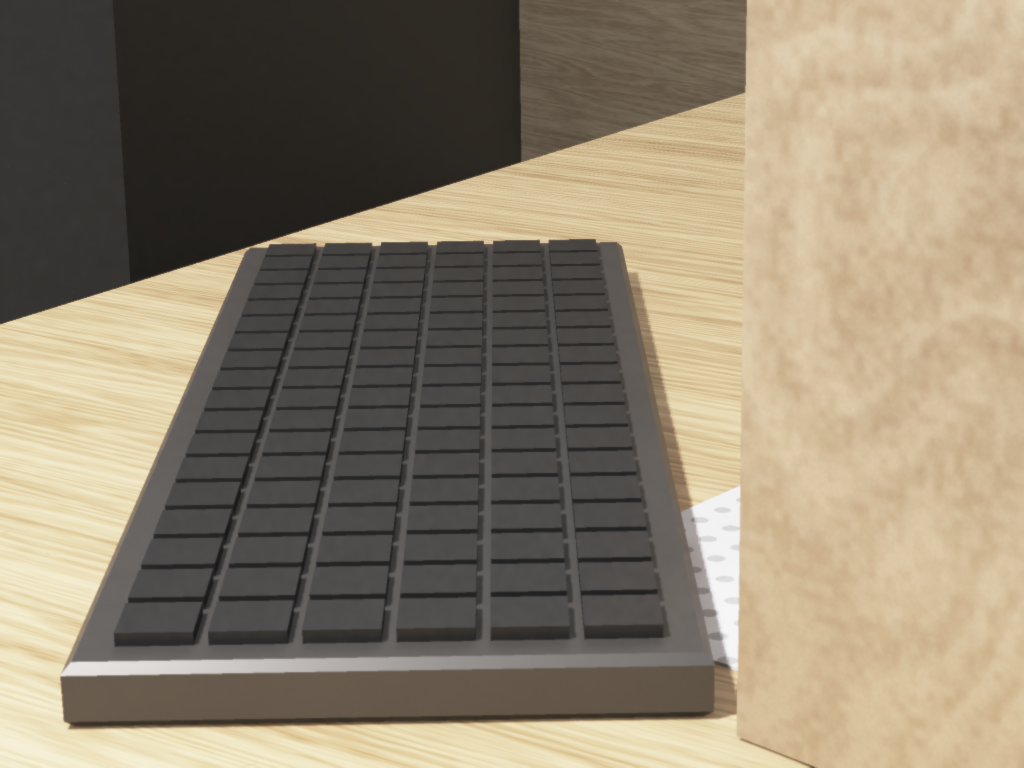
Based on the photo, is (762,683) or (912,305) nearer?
(912,305)

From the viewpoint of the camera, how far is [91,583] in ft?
1.789

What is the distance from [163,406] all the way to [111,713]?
219mm

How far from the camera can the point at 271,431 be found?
0.600 m

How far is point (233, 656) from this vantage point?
0.468 m

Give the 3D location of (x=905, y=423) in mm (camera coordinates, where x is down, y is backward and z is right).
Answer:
(7, -413, 69)

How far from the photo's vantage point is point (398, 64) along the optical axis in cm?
441.8

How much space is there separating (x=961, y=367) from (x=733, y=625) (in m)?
0.128

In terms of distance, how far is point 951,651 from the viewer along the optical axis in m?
0.417

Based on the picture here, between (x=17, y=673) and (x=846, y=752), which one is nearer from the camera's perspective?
(x=846, y=752)

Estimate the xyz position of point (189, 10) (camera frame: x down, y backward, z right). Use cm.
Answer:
(-65.3, -409.8, -56.4)

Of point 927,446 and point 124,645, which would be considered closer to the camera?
point 927,446

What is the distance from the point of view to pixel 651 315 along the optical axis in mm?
766

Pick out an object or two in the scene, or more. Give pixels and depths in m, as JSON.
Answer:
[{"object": "keyboard", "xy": [405, 505], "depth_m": 0.552}]

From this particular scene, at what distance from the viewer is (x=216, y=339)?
0.694 m

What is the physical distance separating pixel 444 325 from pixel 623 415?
10.3cm

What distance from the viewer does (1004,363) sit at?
396 millimetres

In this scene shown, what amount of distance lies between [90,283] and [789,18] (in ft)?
4.420
